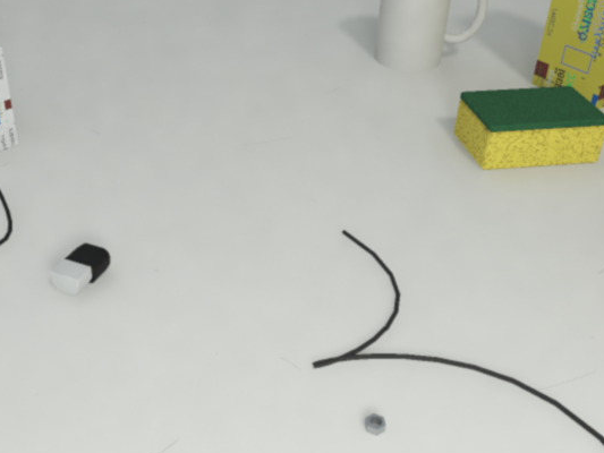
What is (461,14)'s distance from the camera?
952 mm

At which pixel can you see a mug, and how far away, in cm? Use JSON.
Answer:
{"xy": [420, 7], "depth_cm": 76.1}

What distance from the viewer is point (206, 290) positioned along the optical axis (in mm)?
489

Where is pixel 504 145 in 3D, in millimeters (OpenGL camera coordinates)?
(158, 63, -625)

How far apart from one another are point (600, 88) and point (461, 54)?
0.536 feet

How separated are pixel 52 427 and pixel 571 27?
57.8 cm

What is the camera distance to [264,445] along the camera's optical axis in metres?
0.390

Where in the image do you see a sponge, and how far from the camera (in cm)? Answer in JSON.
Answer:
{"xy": [529, 127], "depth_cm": 62.0}

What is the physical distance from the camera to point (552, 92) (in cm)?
67.0

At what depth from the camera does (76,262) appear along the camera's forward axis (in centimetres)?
48.2

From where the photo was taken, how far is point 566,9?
2.390 ft

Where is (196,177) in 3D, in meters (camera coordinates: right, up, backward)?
(-0.082, 0.038, -0.604)

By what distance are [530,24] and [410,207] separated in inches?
17.78

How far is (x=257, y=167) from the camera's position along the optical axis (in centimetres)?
62.2

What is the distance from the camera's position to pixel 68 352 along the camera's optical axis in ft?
1.430
